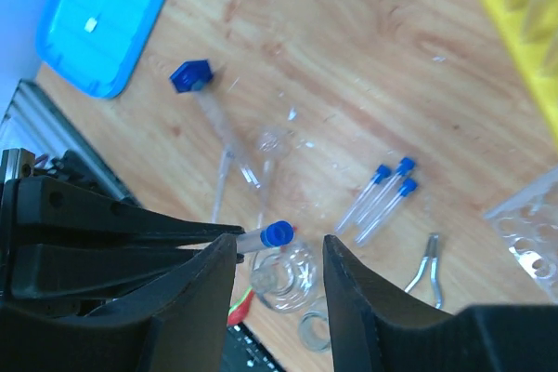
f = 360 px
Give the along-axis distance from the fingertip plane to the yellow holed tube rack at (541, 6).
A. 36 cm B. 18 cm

B. 18 cm

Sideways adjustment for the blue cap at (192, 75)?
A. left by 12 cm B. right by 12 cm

A. left by 12 cm

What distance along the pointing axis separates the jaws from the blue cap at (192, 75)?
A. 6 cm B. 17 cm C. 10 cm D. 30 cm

D. 30 cm

